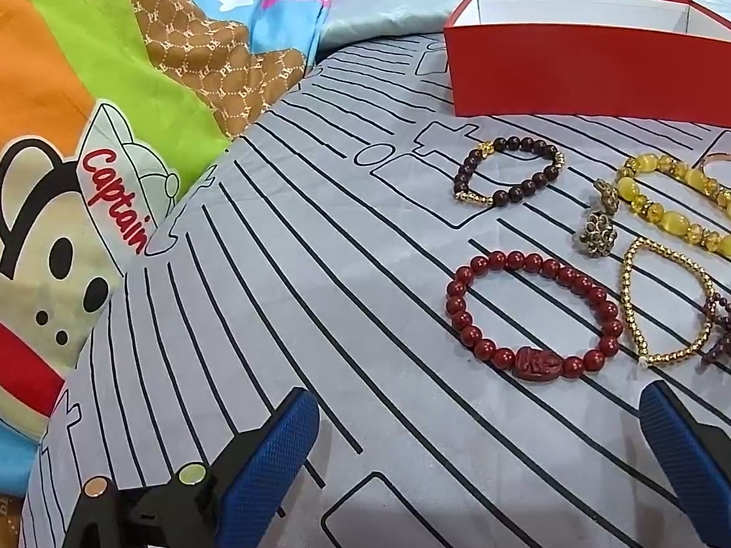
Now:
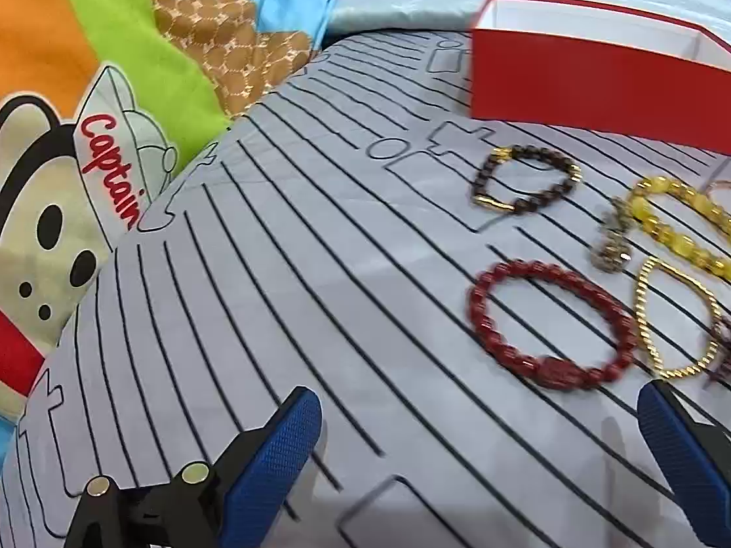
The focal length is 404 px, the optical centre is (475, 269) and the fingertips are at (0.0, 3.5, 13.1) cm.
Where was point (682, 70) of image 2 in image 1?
[669, 44]
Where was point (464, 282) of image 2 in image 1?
[445, 278]
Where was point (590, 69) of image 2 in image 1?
[574, 54]
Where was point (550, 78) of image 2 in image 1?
[533, 67]
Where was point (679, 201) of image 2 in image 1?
[670, 178]
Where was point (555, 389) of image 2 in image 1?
[535, 381]
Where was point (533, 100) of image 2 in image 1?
[517, 91]
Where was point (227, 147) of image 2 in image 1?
[224, 168]
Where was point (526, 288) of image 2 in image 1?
[507, 280]
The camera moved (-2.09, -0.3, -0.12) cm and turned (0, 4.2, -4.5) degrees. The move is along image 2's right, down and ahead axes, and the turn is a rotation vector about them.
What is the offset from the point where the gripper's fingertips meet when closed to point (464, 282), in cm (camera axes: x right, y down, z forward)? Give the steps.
In image 1: (445, 278)
Lens distortion: small
With the camera's turn undone = (445, 278) rotated by (0, -4.2, 4.5) degrees = (414, 275)
Disparity in x = 414 - 464 = -50 px
Pixels from centre = 414 - 475 = -61 px
Depth = (focal length * move right - pixels from centre * move ahead) / disparity = (404 * (-2.09) - (-61) * (-0.12)) / (-50) = (-844.36 - 7.32) / (-50) = -851.68 / (-50) = 17.0 cm
Right of the camera = (x - centre x) * depth / focal length = (464 - 475) * 17.0 / 404 = -0.5 cm
Down from the camera = (y - centre y) * depth / focal length = (282 - 269) * 17.0 / 404 = 0.5 cm
From the fingertips = (right, down, depth) - fingertips = (-0.5, 0.5, 17.0) - (0.0, 3.5, 13.1) = (-0.5, -3.0, 3.9) cm
If I closed now, would that point be between the fingertips? no
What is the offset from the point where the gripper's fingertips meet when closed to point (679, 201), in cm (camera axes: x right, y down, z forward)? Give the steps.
In image 1: (670, 178)
Lens distortion: noticeable, but triangulation still works here
With the camera's turn undone = (670, 178) rotated by (0, -4.2, 4.5) degrees = (641, 195)
Disparity in x = 641 - 679 = -38 px
Pixels from centre = 641 - 475 = 166 px
Depth = (focal length * move right - pixels from centre * move ahead) / disparity = (404 * (-2.09) - 166 * (-0.12)) / (-38) = (-844.36 - (-19.92)) / (-38) = -824.44 / (-38) = 21.7 cm
Right of the camera ≈ 12.2 cm
Down from the camera ≈ -4.1 cm
From the fingertips = (right, down, depth) - fingertips = (12.2, -4.1, 21.7) - (0.0, 3.5, 13.1) = (12.2, -7.6, 8.6) cm
If I closed now, would that point be between the fingertips? no
